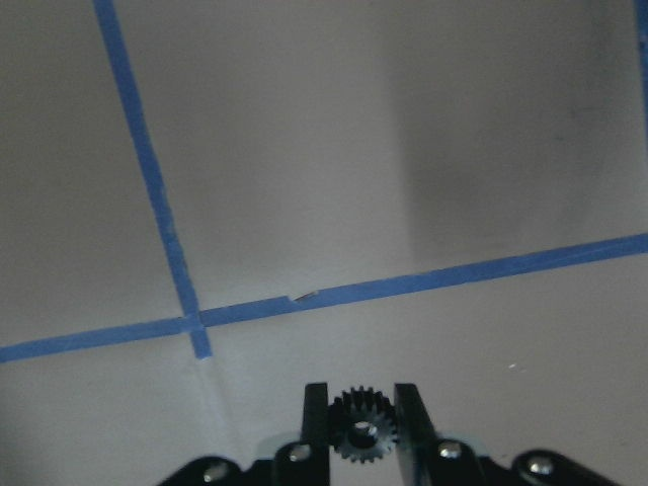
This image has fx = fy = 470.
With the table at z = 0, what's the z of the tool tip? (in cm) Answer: 9.2 centimeters
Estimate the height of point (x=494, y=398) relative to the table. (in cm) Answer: 0.0 centimeters
